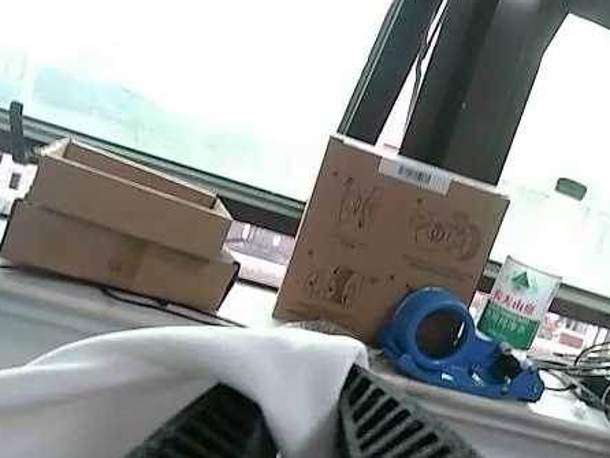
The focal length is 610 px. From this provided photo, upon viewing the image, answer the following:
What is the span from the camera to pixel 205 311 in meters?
0.591

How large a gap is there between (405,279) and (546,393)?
0.210 meters

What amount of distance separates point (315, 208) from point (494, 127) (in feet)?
0.993

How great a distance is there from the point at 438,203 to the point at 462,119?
0.640ft

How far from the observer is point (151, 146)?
0.978 meters

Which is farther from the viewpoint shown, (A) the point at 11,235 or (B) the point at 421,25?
(B) the point at 421,25

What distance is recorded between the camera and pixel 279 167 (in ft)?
3.277

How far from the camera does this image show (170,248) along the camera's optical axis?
567mm

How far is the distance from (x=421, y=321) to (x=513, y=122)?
0.332 metres

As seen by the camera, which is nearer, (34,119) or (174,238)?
(174,238)

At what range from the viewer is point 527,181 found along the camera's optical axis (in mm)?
1009

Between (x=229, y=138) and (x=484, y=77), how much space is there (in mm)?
409

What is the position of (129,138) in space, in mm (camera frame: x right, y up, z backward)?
(-264, 136, -972)

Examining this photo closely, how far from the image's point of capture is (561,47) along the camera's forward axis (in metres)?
0.959

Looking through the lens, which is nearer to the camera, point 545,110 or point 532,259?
point 532,259

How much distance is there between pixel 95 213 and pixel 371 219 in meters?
0.252

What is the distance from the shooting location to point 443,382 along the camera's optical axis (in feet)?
1.909

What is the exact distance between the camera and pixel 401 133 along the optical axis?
2.793 ft

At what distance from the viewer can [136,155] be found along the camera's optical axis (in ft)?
3.114

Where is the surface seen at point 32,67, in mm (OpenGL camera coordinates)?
(-385, 228, -930)

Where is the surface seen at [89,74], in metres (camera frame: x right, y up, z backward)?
(-0.309, 0.222, -0.940)
